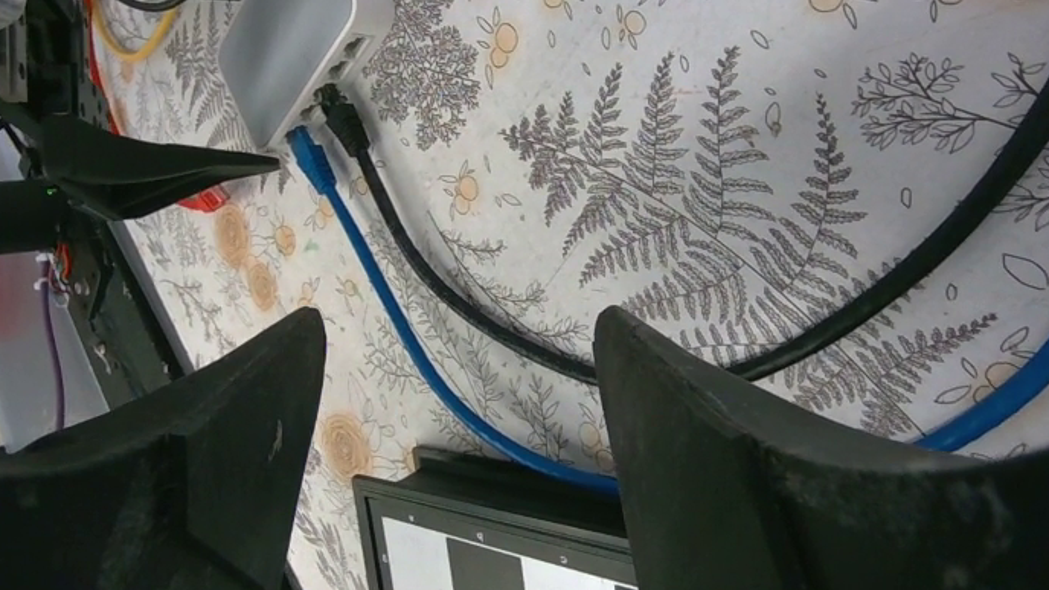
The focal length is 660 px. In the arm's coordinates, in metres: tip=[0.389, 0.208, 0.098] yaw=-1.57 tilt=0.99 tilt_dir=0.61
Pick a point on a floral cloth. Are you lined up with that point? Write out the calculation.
Floral cloth: at (700, 83)
Going straight down, the gripper lands at: (648, 268)
Error right in the image ≈ 0.016 m
Error up in the image ≈ 0.059 m
Image right, in the arm's axes = (cos(yaw), sin(yaw)) = (cos(-1.57), sin(-1.57)) = (0.001, -1.000)
Image up, in the arm's axes = (-sin(yaw), cos(yaw)) = (1.000, 0.001)
Move = error right × image right + error up × image up = 0.016 × (0.001, -1.000) + 0.059 × (1.000, 0.001) = (0.059, -0.016) m
New position = tip + move = (0.389, 0.208) + (0.059, -0.016) = (0.448, 0.192) m
Length of the move = √(0.059² + (-0.016)²) = 0.061 m
Lined up (within 0.02 m)? 0.061 ≥ 0.02, so no
